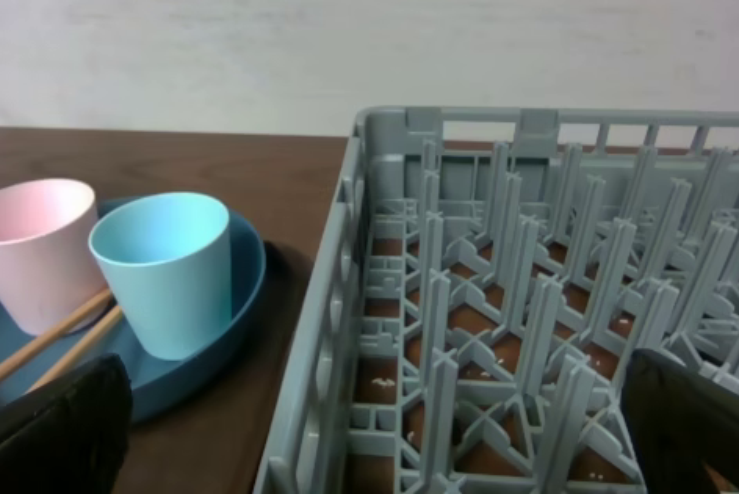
**Horizontally, is the gripper to the left or right of the light blue cup in the frame?**
right

**Quick check: if the gripper pushes 0.4 m straight ahead, do the fingertips stop short of the light blue cup?**
Nope

